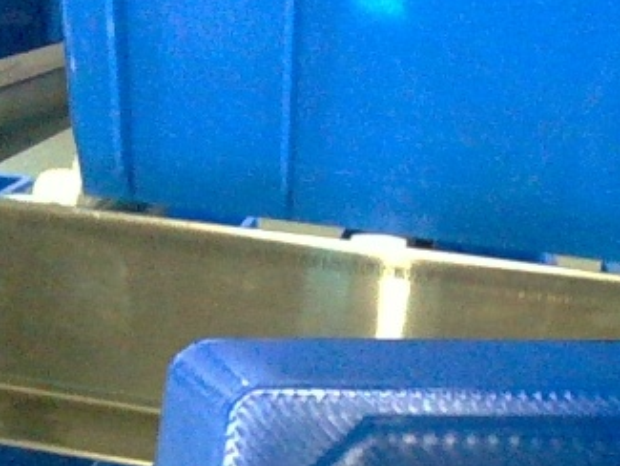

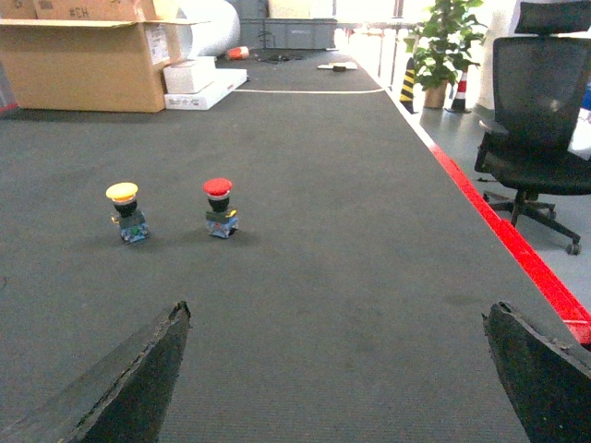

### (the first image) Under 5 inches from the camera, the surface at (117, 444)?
No

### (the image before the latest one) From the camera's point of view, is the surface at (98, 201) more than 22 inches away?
No

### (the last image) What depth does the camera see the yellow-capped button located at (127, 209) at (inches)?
Measured from the camera, the yellow-capped button located at (127, 209) is 19.5 inches away.

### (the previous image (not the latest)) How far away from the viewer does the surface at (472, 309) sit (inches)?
Judging by eye, the surface at (472, 309) is 10.4 inches from the camera.

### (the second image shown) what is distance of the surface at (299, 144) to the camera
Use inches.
Seen from the camera, the surface at (299, 144) lies at a depth of 35.8 inches.

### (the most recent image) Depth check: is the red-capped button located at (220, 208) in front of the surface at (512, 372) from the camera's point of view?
No

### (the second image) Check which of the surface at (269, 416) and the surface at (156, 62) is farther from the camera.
Between the surface at (156, 62) and the surface at (269, 416), the one that lies farther from the camera is the surface at (156, 62).

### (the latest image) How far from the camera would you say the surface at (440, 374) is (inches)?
Judging by eye, the surface at (440, 374) is 13.5 inches from the camera.

